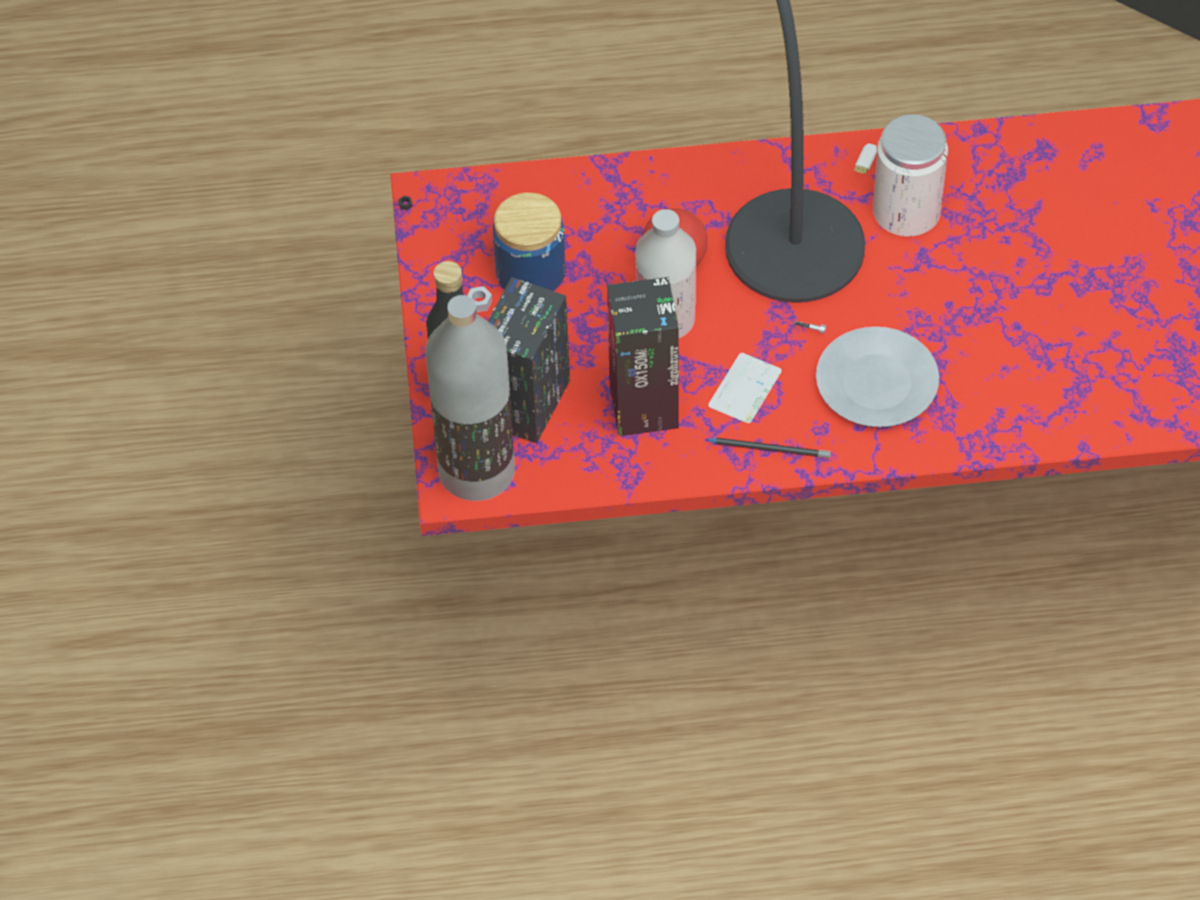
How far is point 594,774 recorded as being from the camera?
13.441 feet

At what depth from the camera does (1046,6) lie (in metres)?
4.831

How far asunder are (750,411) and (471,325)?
43.2 cm

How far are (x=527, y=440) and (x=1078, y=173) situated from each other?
0.772 metres

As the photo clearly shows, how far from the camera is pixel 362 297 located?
454.1 cm

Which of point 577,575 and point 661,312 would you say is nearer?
point 661,312

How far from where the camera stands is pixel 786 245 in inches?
148.22

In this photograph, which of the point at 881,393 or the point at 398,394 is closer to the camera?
the point at 881,393

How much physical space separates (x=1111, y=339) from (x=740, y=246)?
17.80 inches

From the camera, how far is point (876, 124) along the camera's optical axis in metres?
4.705

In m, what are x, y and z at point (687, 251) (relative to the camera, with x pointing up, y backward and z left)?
(0.227, -3.608, -0.100)

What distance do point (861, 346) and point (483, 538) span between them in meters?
0.809

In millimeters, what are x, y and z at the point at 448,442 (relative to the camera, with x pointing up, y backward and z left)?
(8, -3504, 169)

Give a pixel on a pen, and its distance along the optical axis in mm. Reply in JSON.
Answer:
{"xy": [770, 447], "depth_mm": 3613}

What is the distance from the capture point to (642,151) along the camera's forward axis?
12.710ft

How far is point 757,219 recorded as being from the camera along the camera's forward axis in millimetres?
3788

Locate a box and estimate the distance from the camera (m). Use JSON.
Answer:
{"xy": [643, 356], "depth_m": 3.511}

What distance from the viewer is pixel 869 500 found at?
4.328 meters
